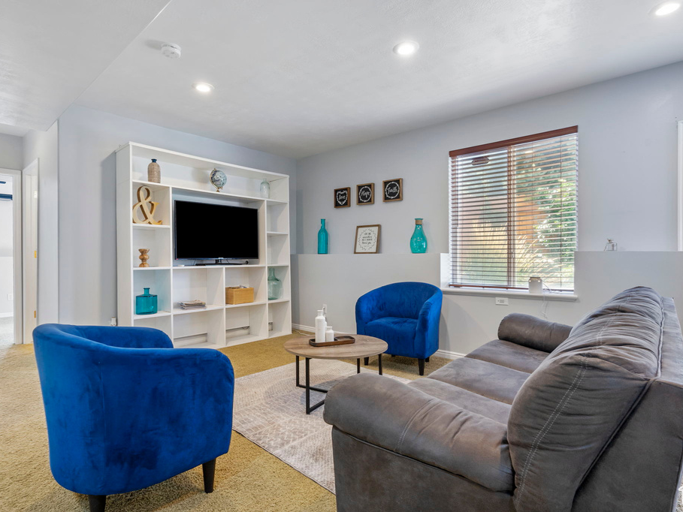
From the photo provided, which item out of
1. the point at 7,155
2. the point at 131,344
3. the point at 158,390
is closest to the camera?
the point at 158,390

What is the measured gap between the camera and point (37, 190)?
4.06 meters

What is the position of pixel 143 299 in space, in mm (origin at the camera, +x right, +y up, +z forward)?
(-2003, -445, 3800)

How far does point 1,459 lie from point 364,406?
210 centimetres

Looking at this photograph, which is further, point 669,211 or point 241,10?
point 669,211

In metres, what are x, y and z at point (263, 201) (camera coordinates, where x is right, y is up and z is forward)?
(-1.00, 0.69, 4.85)

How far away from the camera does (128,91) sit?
3.29 metres

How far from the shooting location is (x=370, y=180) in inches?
192

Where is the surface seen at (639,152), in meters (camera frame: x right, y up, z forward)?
(2.38, 0.83, 3.17)

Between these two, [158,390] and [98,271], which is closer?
[158,390]

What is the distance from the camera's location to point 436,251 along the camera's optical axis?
430 centimetres

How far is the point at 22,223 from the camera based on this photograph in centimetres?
453

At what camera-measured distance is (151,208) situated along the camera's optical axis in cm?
390

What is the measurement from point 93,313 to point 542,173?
452 centimetres

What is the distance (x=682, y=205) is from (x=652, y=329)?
2543 millimetres

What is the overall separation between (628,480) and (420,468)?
0.51m

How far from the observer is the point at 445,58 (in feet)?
9.34

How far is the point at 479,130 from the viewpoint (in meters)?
4.00

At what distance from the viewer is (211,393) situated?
159cm

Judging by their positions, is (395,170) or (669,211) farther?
(395,170)

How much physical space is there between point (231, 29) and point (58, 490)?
8.86ft

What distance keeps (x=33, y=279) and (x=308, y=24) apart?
4.37 metres

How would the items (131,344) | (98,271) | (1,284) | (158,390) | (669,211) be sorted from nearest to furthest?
(158,390) < (131,344) < (669,211) < (98,271) < (1,284)
